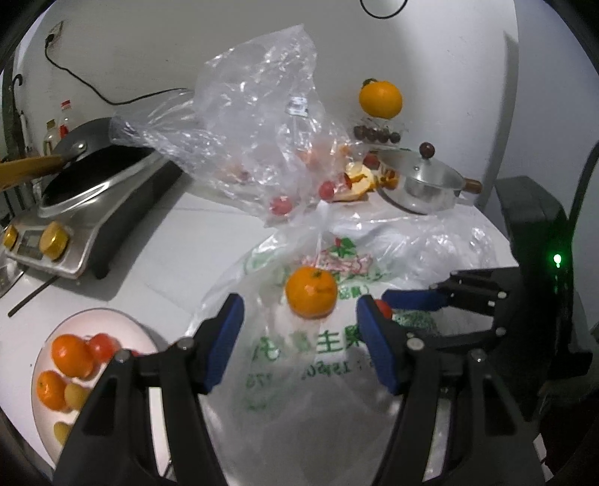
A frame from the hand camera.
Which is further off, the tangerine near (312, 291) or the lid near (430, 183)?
The lid.
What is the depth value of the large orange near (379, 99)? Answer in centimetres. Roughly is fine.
39 cm.
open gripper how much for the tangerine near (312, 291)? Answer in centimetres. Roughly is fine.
4 cm.
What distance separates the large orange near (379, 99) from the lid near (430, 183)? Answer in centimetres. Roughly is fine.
23 cm.
